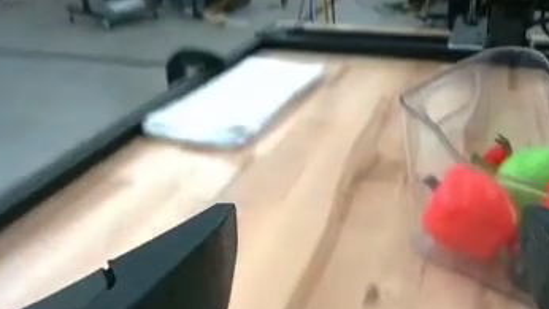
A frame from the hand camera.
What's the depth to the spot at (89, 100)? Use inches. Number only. 113.1
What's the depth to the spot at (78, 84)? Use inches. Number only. 121.7
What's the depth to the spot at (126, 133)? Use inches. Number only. 22.1
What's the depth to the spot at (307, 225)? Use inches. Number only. 16.0
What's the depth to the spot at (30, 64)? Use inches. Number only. 134.6
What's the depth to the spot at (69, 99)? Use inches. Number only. 114.9
